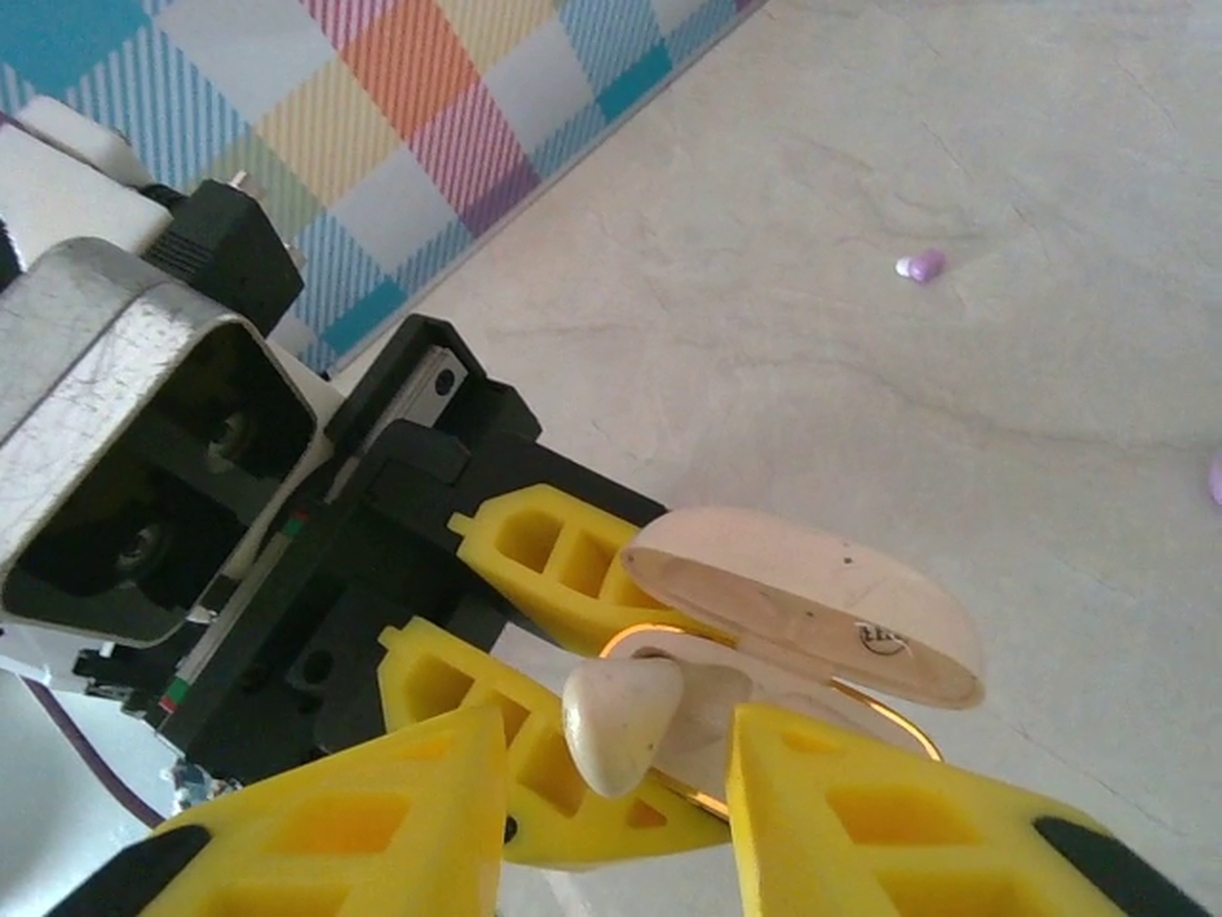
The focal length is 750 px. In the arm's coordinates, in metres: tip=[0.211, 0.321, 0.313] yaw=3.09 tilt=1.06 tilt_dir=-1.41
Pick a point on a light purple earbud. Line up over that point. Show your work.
Light purple earbud: at (923, 266)
Spot straight below the gripper: (629, 753)
Gap right in the picture ≈ 0.101 m
Gap up in the picture ≈ 0.323 m
Picture right, in the arm's axes = (cos(yaw), sin(yaw)) = (cos(3.09), sin(3.09)) = (-0.999, 0.052)
Picture up, in the arm's axes = (-sin(yaw), cos(yaw)) = (-0.052, -0.999)
Move = gap right · picture right + gap up · picture up = 0.101 · (-0.999, 0.052) + 0.323 · (-0.052, -0.999) = (-0.118, -0.317) m
New position = tip + move = (0.211, 0.321) + (-0.118, -0.317) = (0.093, 0.004) m
Length of the move = √((-0.118)² + (-0.317)²) = 0.338 m
Lined up to begin with (within 0.02 m)? 0.338 ≥ 0.02, so no
